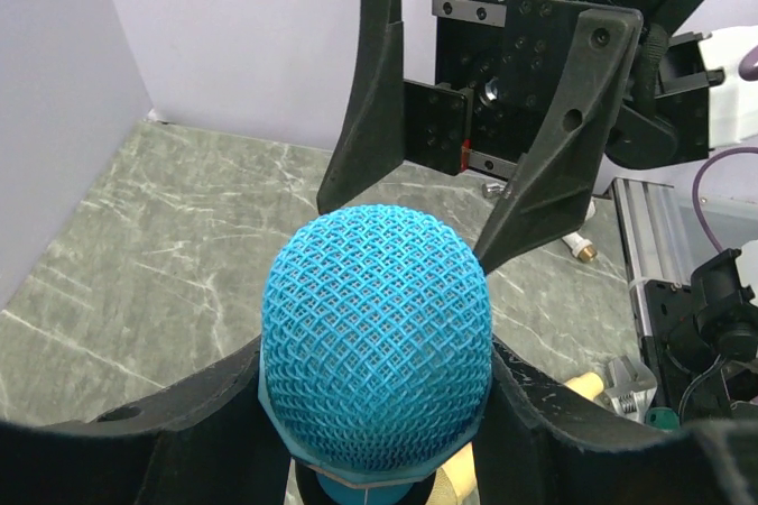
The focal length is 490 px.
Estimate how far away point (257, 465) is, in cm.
10.1
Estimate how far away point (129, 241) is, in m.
0.58
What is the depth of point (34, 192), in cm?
53.0
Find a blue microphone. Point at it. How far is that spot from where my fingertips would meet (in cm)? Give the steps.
Where the fingertips would meet: pixel (387, 329), depth ≈ 14.9 cm
Blue microphone: pixel (377, 342), depth ≈ 8.4 cm
Ahead = object depth - fingertip depth = 8.4 - 14.9 = -6.5 cm
Right of the fingertips ≈ 0.1 cm
Down from the fingertips ≈ -0.5 cm
Distance = sqrt(ahead^2 + right^2 + down^2) = sqrt((-6.5)^2 + 0.1^2 + (-0.5)^2) = 6.5 cm
